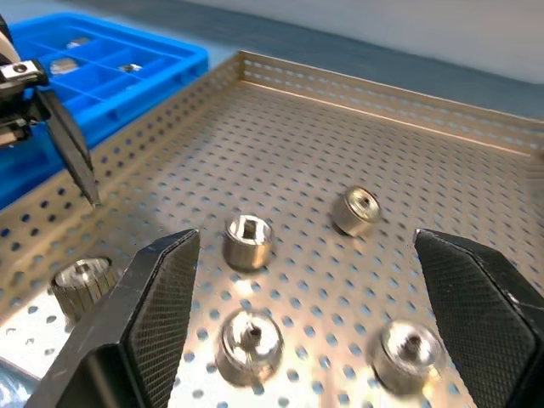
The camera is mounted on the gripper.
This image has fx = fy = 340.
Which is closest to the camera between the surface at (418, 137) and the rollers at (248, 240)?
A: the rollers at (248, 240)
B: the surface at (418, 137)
A
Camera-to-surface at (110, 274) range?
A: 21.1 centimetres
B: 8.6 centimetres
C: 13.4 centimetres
A
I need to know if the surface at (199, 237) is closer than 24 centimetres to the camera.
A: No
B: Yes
B
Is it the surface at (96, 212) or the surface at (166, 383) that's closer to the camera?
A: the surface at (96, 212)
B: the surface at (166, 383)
B
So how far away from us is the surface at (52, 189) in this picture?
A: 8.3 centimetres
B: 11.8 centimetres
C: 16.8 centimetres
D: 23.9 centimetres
D
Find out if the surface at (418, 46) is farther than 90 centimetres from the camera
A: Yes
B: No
B
